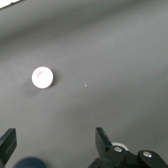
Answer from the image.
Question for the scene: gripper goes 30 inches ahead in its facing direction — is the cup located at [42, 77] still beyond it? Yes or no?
No.
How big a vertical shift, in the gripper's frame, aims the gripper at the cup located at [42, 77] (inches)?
2.4 up
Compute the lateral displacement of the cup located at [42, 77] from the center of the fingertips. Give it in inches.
3.2 left
